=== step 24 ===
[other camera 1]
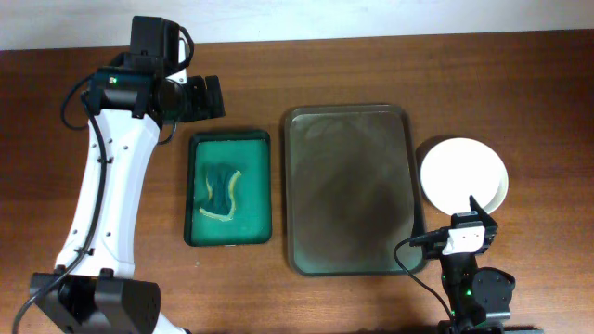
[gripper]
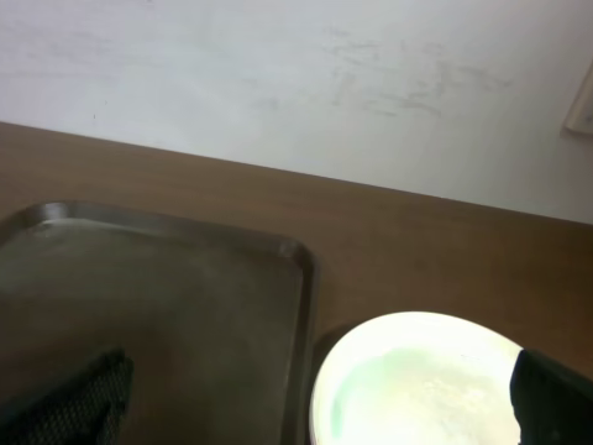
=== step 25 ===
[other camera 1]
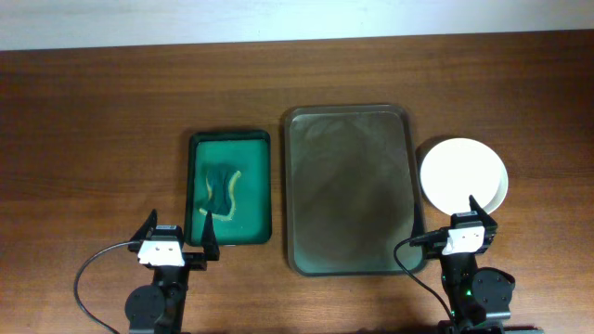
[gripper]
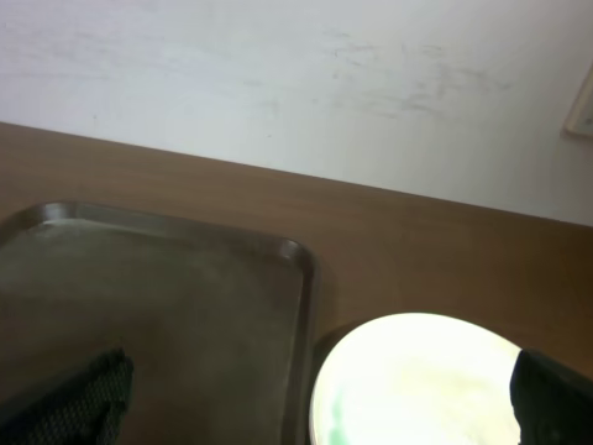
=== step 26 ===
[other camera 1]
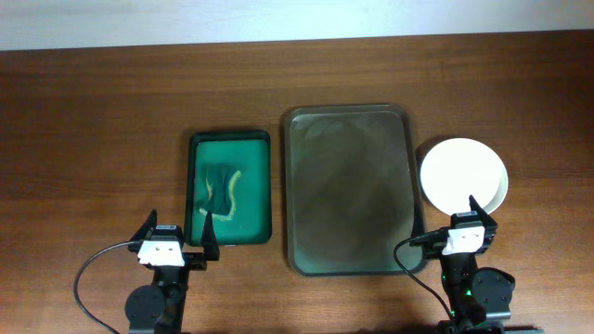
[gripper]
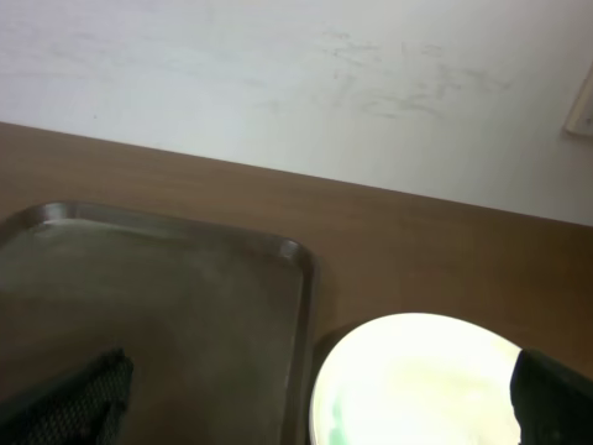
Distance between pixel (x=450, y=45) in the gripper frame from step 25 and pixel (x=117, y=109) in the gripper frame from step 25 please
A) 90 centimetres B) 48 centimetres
B)

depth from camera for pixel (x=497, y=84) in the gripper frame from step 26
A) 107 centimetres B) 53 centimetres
B)

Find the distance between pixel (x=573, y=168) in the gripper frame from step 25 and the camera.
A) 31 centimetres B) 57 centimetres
B)

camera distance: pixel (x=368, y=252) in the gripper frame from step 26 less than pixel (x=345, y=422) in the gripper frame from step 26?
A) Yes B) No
B)

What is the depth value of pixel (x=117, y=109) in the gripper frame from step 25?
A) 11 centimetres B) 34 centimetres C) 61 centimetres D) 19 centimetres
C)

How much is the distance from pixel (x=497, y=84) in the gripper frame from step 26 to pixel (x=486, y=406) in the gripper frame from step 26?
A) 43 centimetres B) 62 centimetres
A)

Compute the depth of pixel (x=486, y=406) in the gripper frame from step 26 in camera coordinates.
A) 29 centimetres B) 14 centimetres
A)

